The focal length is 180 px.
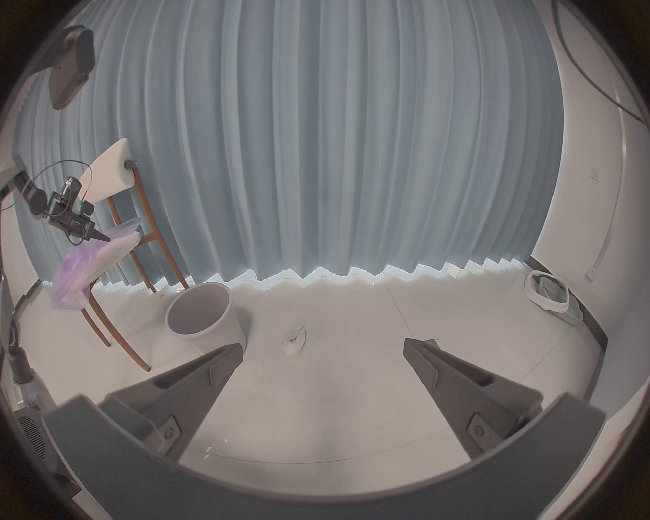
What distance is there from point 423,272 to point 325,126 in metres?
0.89

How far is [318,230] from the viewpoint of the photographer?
2.645ft

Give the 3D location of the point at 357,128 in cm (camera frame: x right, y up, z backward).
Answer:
(12.2, 47.3, -52.0)

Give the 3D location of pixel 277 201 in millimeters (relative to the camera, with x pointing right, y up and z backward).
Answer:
(-199, 262, -727)

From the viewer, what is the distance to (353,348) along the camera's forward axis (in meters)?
0.59

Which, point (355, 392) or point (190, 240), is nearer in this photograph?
point (355, 392)

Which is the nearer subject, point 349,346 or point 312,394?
point 312,394

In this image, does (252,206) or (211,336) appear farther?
(252,206)

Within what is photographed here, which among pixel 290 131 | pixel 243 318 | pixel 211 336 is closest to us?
pixel 211 336

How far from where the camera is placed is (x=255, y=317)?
70.8 cm

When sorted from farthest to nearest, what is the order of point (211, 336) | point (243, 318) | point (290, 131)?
point (243, 318), point (290, 131), point (211, 336)

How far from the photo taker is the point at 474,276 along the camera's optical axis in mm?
875

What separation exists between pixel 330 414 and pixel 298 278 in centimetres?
65.0

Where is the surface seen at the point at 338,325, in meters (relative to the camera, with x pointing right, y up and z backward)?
(0.059, -0.255, -0.676)

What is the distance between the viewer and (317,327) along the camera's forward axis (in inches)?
26.36

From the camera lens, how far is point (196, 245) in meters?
0.75

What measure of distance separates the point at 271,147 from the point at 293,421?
3.064 feet

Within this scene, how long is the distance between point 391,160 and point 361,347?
71.7 centimetres

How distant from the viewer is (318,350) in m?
0.58

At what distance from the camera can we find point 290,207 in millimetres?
711

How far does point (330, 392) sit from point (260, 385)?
226 millimetres

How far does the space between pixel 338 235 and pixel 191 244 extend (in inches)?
28.07

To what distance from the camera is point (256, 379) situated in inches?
19.25
